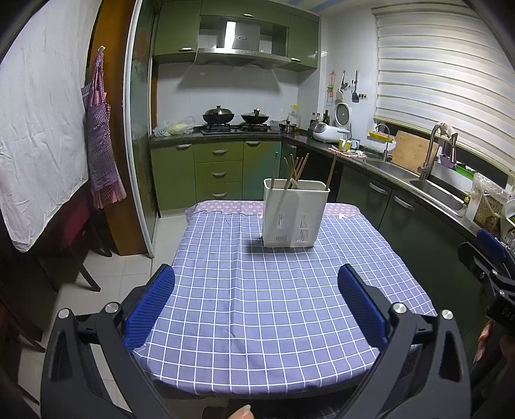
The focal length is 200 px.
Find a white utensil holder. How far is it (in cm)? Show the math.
Location: (292, 213)
Opposite edges: (263, 212), (323, 214)
Apparent size = √((323 − 263)² + (214 − 212)²) = 60 px
Real size ≈ 14.1 cm
Depth = focal length × real size / apparent size = 200 × 14.1 / 60 = 47.0 cm
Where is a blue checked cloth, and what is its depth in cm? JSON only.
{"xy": [254, 320], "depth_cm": 30.8}
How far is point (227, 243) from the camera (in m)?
0.49
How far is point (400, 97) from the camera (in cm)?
112.2
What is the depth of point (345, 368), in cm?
21.5
